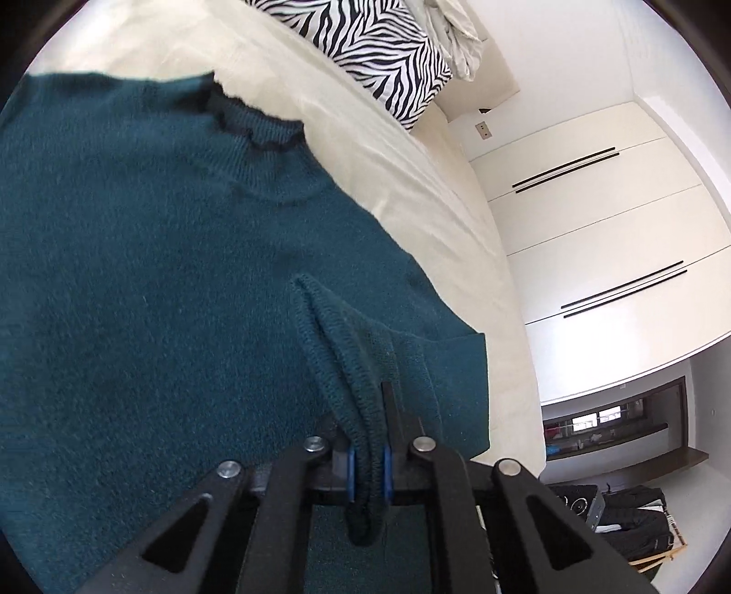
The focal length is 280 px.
(1) Using depth, how far is point (192, 224) from point (320, 532), in centimetres?
Solution: Approximately 18.0 cm.
(2) Compute the depth of point (320, 532) in camera coordinates. Answer in centimetres.
Solution: Approximately 12.3 cm.
(3) How far away does point (483, 184) sit from the point where this was shot, in centimetres?
Solution: Approximately 193.5 cm.
(4) What is the distance between the camera and point (343, 150), in centimetres?
Solution: Approximately 27.0 cm.
(5) hey which is further back, point (493, 93) or point (296, 428)
Solution: Point (493, 93).
